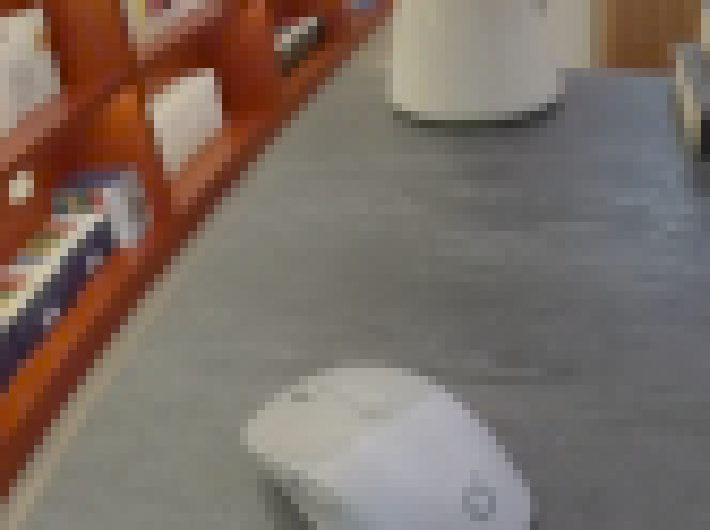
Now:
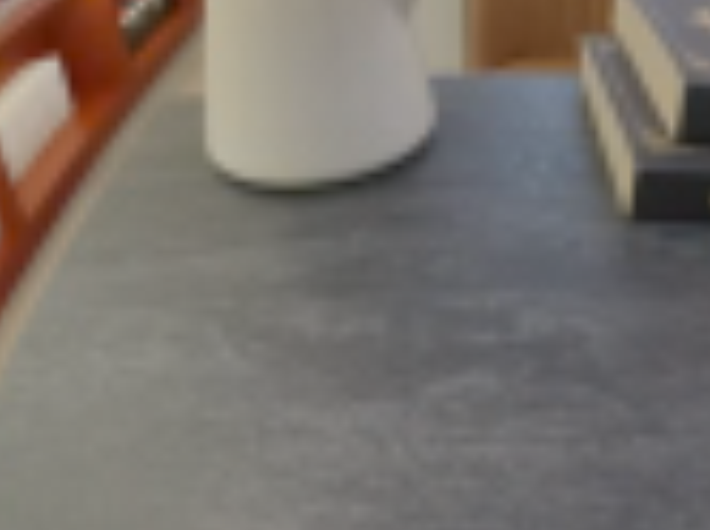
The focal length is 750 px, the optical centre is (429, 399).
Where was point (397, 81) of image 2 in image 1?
[533, 55]
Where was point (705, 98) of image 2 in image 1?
out of view
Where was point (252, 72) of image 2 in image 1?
[430, 38]
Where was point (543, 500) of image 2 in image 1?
[616, 285]
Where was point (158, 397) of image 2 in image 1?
[353, 225]
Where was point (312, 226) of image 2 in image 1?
[467, 145]
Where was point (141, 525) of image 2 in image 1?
[338, 285]
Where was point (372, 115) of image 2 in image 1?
[514, 76]
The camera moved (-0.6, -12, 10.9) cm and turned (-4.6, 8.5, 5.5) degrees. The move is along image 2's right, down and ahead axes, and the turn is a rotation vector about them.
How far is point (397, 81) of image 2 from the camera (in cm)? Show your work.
Match in image 1: (533, 55)
Lens distortion: too large to triangulate
Estimated depth ≈ 35.2 cm
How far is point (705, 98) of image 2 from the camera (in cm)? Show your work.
Match in image 1: out of view, so can't triangulate
Estimated depth ≈ 30.5 cm
